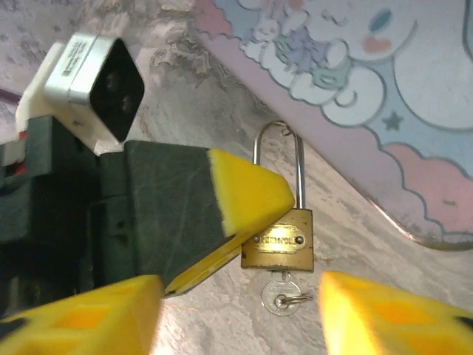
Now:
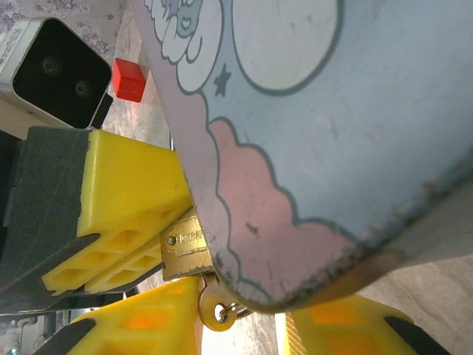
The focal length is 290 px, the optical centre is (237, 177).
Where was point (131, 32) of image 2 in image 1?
hidden
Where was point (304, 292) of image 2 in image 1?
on the gripper
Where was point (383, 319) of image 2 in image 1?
on the gripper
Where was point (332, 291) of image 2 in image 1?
on the gripper
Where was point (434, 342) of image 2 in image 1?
on the gripper
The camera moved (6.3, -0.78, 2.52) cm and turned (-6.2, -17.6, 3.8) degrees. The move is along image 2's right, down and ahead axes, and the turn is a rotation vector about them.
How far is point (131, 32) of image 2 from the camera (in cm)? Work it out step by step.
Same point in image 1: hidden, so can't triangulate
Depth ≈ 44.5 cm
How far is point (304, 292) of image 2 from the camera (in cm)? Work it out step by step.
Same point in image 1: it moves with the camera, so can't triangulate
Depth ≈ 4.3 cm
